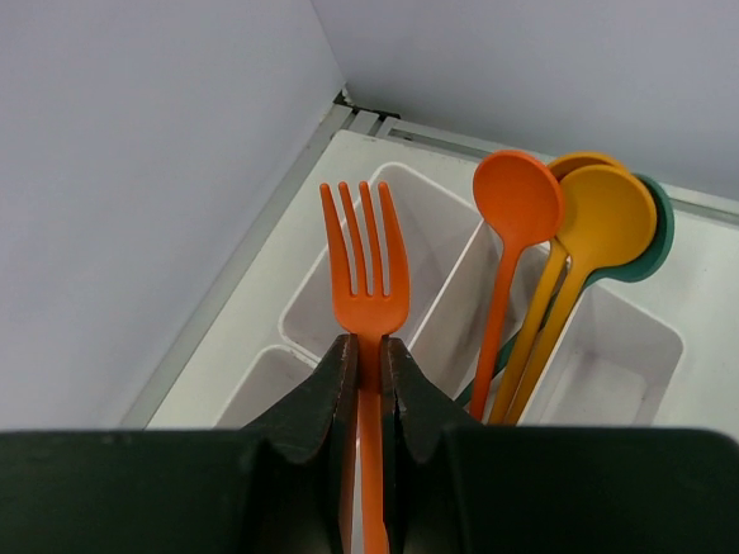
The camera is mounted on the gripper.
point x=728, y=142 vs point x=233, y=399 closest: point x=233, y=399
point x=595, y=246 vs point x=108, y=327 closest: point x=595, y=246
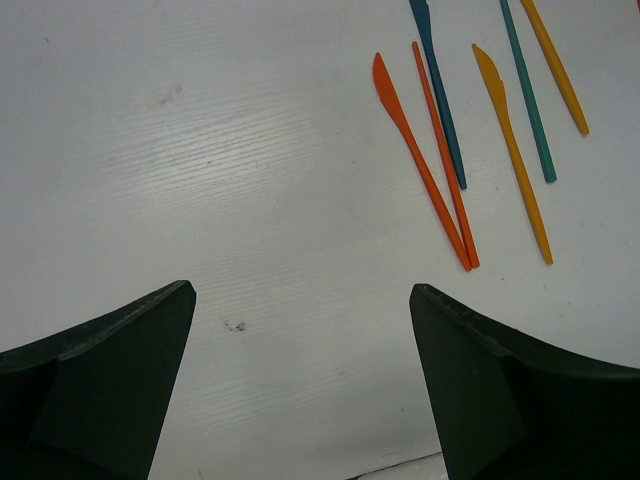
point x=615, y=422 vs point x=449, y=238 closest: point x=615, y=422
